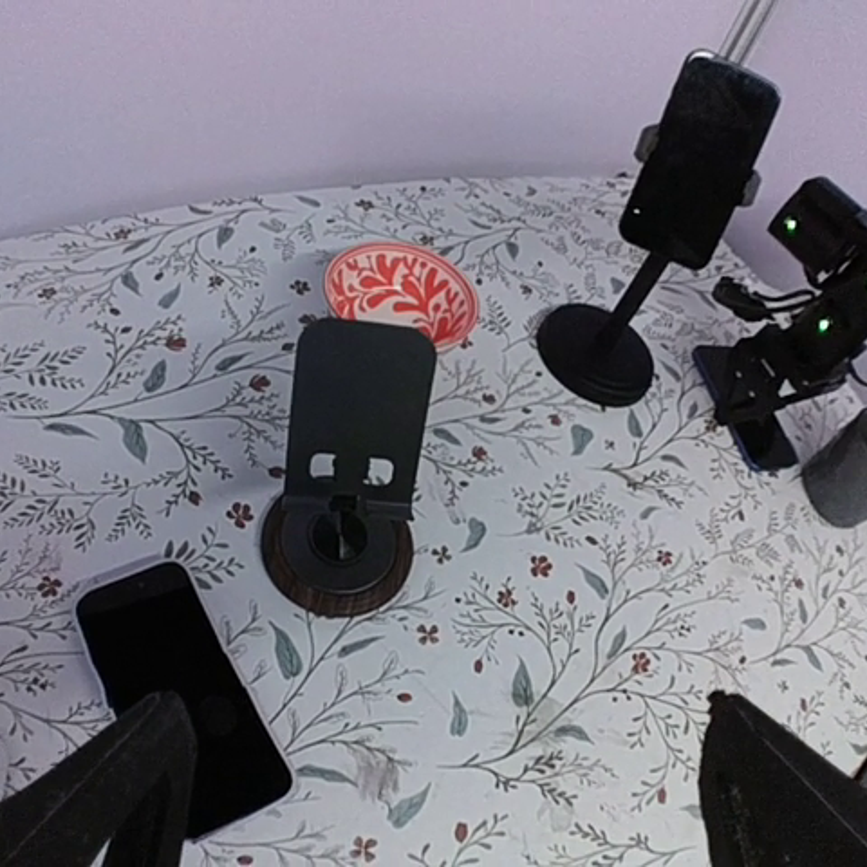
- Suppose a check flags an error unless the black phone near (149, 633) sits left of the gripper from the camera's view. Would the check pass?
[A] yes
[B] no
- A
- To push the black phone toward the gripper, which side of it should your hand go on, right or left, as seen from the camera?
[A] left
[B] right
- A
